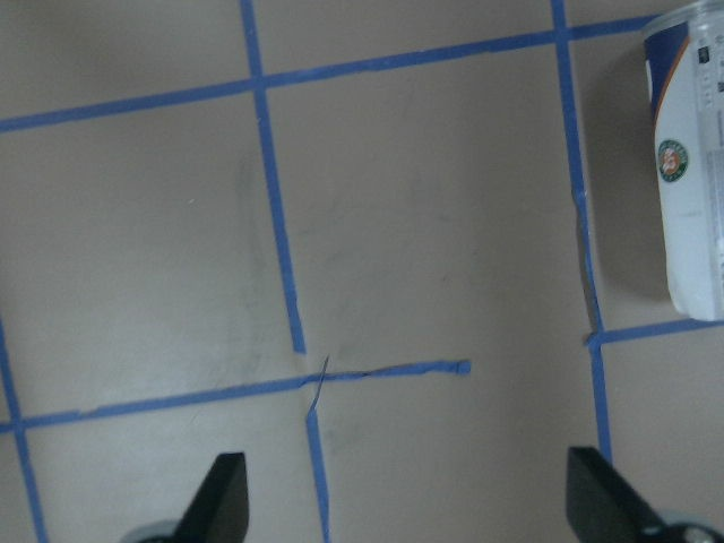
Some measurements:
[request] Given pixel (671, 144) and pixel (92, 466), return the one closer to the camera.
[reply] pixel (671, 144)
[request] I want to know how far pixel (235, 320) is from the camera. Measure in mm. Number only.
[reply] 429
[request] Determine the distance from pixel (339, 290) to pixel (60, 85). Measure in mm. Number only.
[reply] 273
